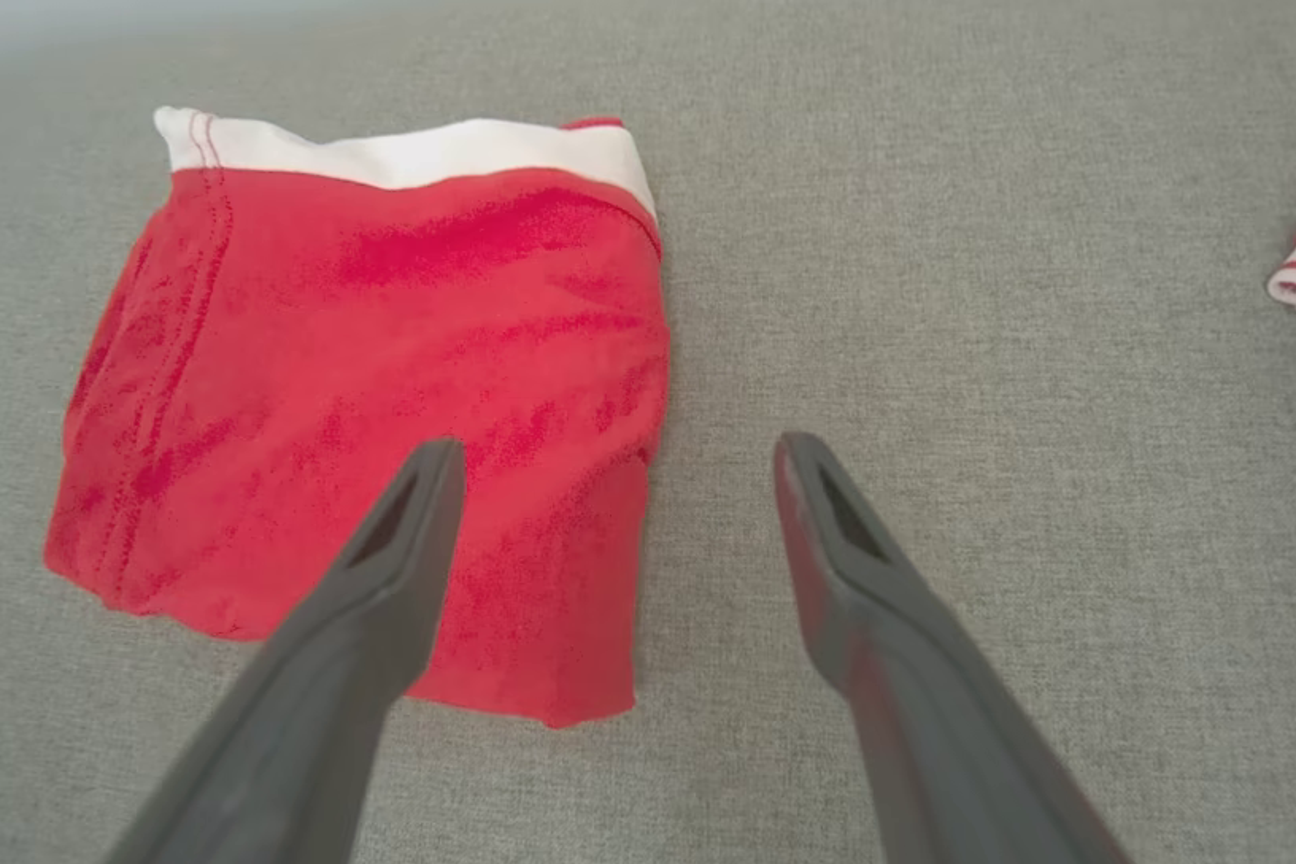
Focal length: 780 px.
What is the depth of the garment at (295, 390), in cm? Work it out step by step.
True size ≈ 16.7 cm
Edges: (81, 366), (659, 431)
Size in pixels = √((659 - 81)² + (431 - 366)²) = 582 px
Depth = focal length × true size / size in pixels = 780 × 16.7 / 582 = 22.4 cm
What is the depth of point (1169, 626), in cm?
19.4
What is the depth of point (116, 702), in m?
0.244
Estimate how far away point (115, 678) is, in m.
0.246
